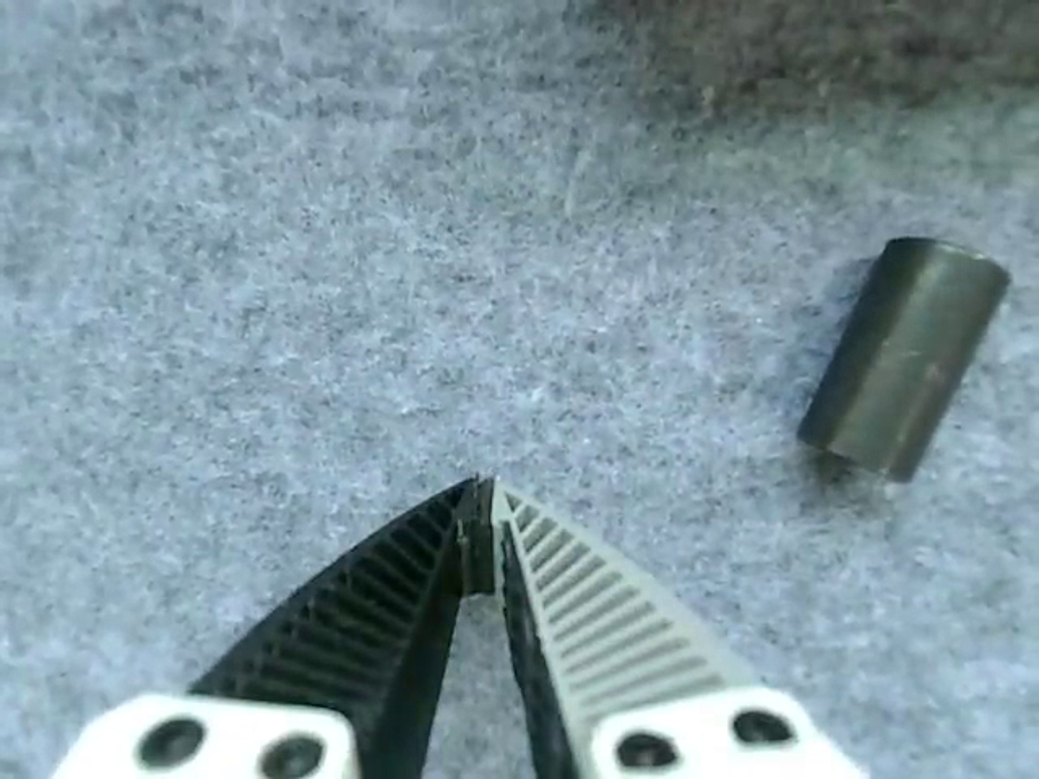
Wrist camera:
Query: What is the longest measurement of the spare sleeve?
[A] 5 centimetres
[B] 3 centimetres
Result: B
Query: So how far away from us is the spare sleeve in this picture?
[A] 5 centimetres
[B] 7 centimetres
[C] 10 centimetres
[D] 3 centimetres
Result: C
